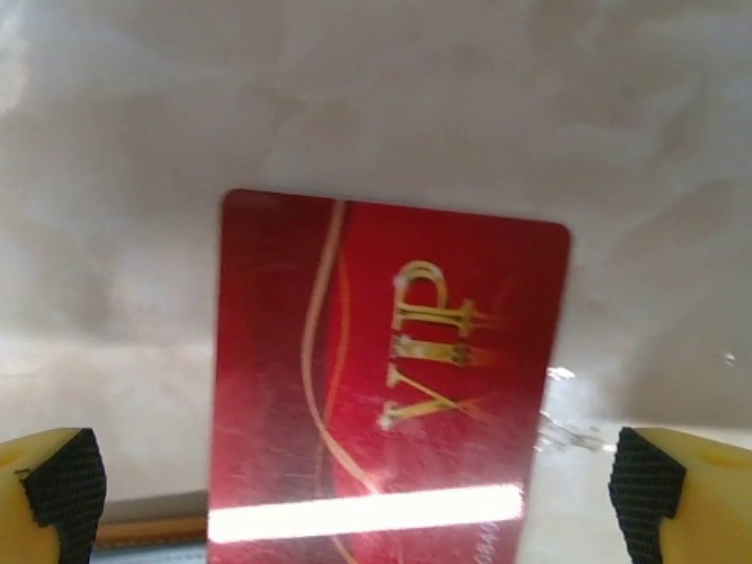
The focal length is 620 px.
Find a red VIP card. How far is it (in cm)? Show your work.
Location: (387, 359)
Opposite edges: (215, 391), (541, 406)
Span in pixels = √((541 - 215)² + (406 - 391)²) = 326 px
Actual span ≈ 5.7 cm
Distance from the camera = focal length · actual span / span in pixels = 620 · 5.7 / 326 = 10.8 cm
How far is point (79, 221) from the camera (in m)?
0.103
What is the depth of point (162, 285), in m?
0.105
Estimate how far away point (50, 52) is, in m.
0.094
